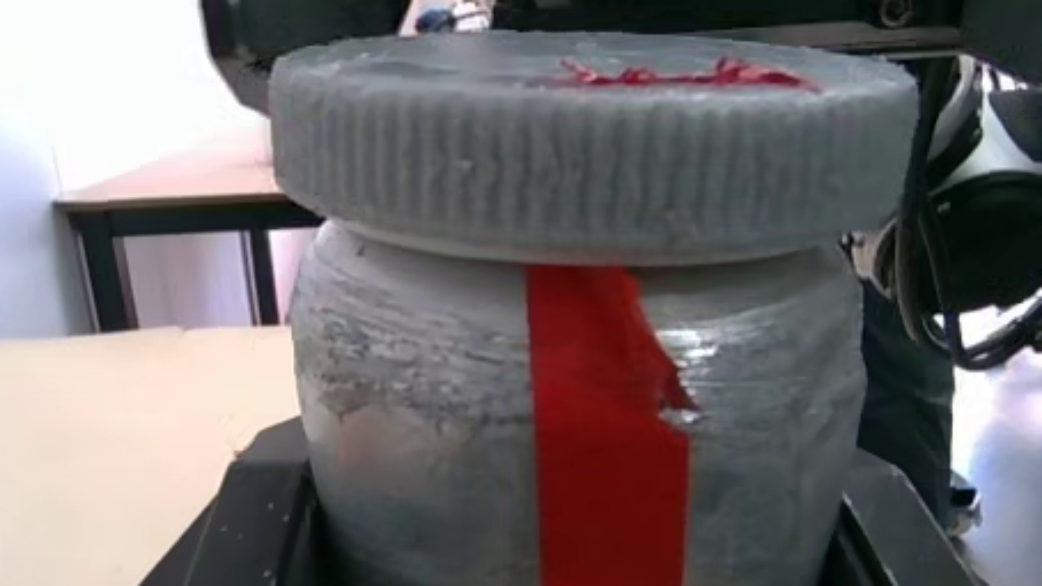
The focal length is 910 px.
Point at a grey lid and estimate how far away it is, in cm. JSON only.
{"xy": [457, 145], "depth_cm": 5.6}
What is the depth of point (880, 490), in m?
0.074
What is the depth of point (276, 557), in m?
0.068
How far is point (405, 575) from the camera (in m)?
0.067
